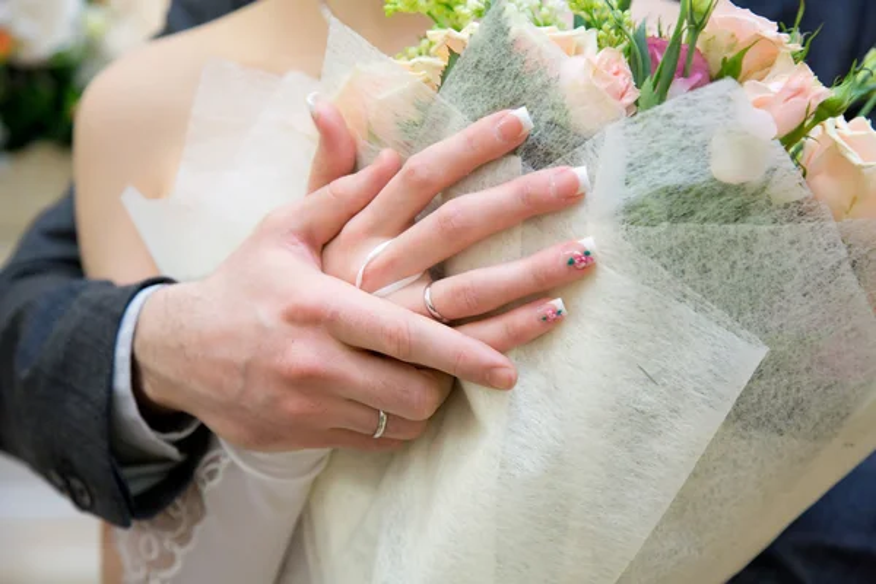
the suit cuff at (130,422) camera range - 64.4cm
